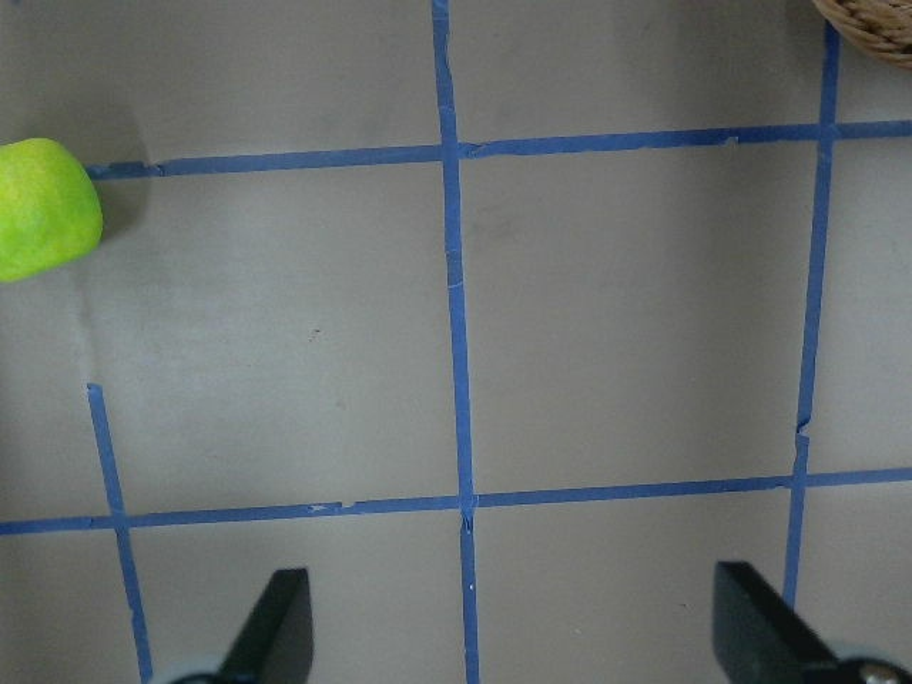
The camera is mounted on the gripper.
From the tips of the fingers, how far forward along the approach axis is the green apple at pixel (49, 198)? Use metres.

0.206 m

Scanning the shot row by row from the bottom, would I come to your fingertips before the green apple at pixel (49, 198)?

yes

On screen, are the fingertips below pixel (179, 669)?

no

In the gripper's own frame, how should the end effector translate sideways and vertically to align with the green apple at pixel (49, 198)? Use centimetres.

23.2 cm to the left, then 11.2 cm up

